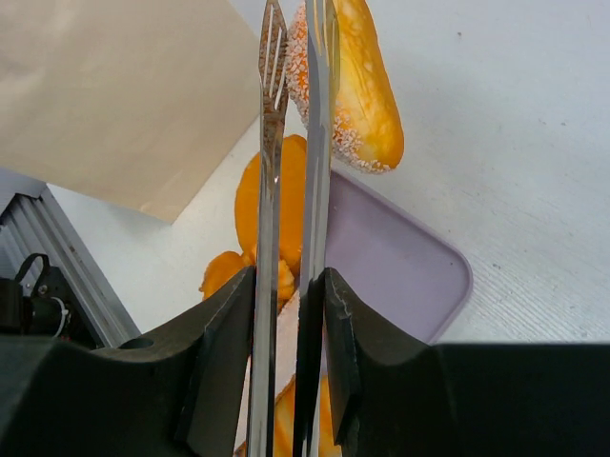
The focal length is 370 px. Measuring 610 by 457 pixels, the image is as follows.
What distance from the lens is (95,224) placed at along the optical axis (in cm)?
60.9

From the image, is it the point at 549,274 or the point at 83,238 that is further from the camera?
the point at 83,238

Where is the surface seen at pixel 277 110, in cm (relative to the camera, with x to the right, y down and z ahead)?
(-1.1, -4.9, 14.9)

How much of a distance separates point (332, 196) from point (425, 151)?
111mm

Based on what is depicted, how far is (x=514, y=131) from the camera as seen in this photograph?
1.182ft

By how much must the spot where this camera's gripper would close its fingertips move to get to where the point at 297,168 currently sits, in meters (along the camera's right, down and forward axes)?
(-0.001, -0.080, 0.209)

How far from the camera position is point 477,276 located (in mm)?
344

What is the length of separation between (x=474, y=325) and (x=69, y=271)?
617mm

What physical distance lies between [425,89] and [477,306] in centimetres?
24.0

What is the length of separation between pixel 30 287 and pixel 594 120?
767mm

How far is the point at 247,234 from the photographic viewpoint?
15.49 inches

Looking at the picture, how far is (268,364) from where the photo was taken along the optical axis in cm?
13.2

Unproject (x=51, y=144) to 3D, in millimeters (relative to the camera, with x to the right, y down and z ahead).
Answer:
(-239, -85, 348)

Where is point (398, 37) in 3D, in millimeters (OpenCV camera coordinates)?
(112, -235, 443)

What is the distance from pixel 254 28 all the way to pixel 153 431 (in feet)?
1.985

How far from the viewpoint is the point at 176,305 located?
492 millimetres

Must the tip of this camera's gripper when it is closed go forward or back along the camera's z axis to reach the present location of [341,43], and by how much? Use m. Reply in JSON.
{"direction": "forward", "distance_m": 0.026}

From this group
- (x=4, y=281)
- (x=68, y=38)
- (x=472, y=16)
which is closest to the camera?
(x=68, y=38)

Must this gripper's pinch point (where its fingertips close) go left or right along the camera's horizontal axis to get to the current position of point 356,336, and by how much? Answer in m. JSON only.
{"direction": "right", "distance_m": 0.017}

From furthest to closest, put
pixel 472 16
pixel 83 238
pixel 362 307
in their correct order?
1. pixel 83 238
2. pixel 472 16
3. pixel 362 307

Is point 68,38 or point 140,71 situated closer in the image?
point 68,38

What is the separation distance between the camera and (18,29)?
27.4cm

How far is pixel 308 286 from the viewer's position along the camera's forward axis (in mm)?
131

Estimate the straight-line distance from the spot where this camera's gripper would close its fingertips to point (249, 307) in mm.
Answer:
28

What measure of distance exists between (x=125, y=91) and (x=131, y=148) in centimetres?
6.7

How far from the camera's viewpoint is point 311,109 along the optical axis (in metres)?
0.148
